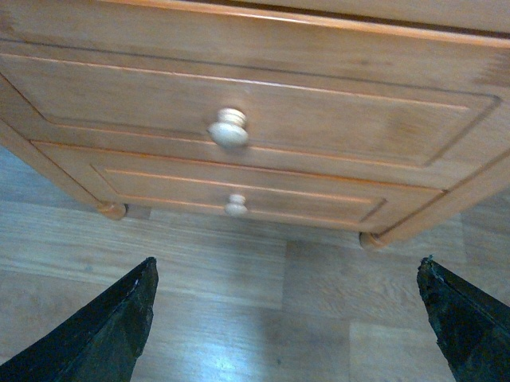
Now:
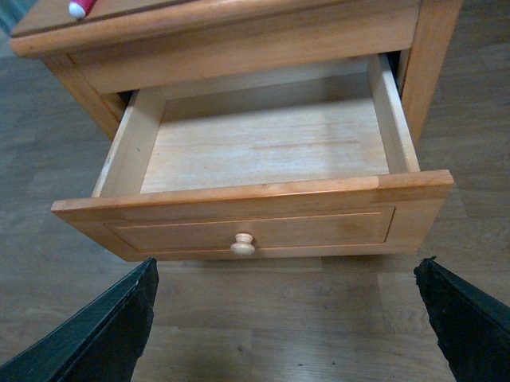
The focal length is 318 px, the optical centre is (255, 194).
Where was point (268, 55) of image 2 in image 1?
out of view
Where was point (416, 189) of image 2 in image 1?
out of view
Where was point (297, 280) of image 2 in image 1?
[248, 318]
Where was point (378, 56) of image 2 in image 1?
out of view
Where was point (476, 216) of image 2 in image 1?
[477, 263]
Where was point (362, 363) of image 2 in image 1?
out of view
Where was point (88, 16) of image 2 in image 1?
out of view
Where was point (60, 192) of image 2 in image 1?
out of view
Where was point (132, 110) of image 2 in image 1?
out of view
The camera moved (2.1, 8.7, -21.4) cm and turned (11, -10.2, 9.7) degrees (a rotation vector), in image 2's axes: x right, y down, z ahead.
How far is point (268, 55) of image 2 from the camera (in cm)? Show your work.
In image 1: out of view, so can't triangulate
Depth by eye ≈ 34.4 cm
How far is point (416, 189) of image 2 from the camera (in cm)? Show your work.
In image 1: out of view, so can't triangulate
Depth by eye ≈ 24.8 cm
